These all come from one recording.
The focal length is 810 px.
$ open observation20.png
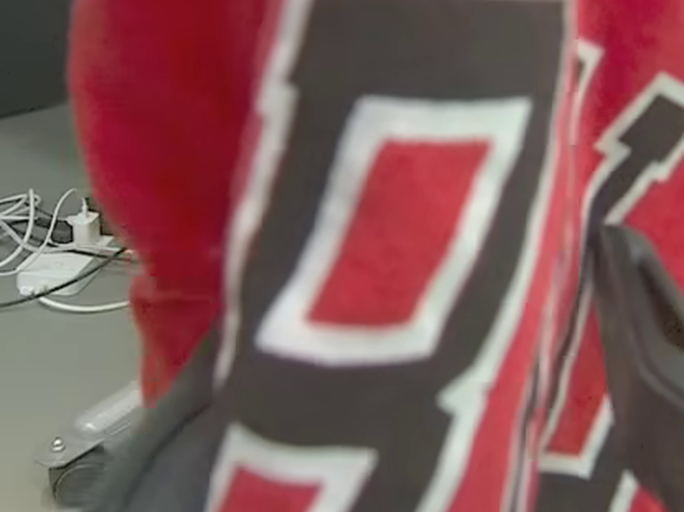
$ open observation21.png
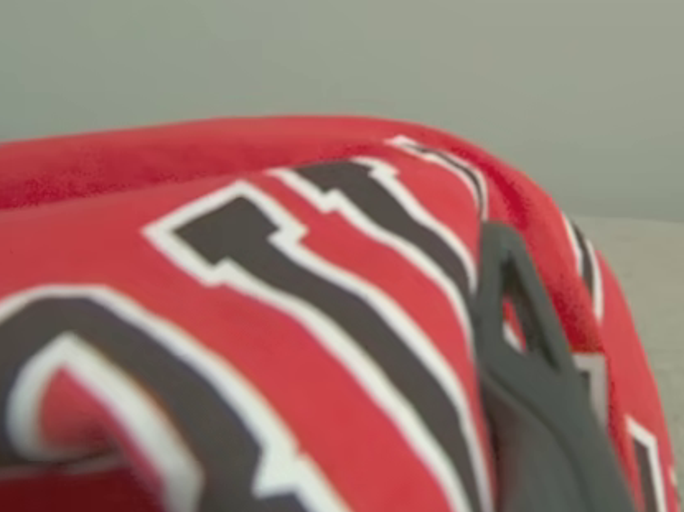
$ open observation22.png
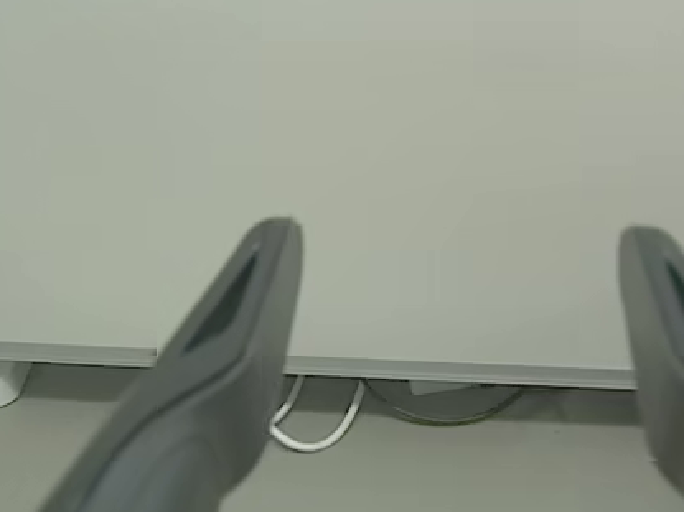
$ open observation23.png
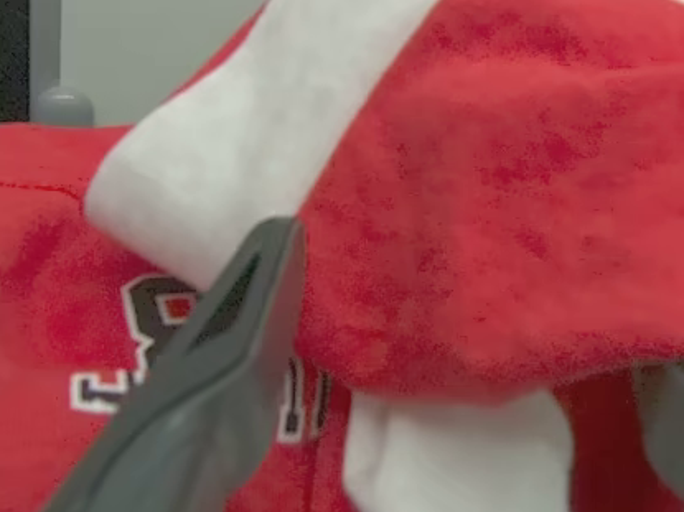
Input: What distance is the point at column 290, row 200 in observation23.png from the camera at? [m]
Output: 0.11
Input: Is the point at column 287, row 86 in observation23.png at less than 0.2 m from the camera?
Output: yes
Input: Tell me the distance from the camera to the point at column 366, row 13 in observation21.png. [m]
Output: 0.59
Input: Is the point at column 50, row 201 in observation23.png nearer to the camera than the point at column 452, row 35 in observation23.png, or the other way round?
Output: point at column 452, row 35 in observation23.png
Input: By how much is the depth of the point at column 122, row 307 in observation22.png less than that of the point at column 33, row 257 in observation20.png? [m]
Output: 0.63
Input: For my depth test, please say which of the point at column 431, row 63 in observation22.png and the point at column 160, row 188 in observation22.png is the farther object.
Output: point at column 160, row 188 in observation22.png
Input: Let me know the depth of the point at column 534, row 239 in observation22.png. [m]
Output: 0.62
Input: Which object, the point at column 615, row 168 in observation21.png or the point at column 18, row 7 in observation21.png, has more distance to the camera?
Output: point at column 615, row 168 in observation21.png
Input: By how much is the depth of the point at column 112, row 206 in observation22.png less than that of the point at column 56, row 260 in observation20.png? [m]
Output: 0.67
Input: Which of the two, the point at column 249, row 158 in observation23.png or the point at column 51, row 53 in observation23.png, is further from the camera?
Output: point at column 51, row 53 in observation23.png
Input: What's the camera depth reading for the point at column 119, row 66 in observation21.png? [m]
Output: 0.55
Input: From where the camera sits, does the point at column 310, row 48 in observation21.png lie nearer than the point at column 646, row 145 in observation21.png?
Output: yes
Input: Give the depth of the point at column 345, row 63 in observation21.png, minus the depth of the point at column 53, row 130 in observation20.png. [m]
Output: -1.43
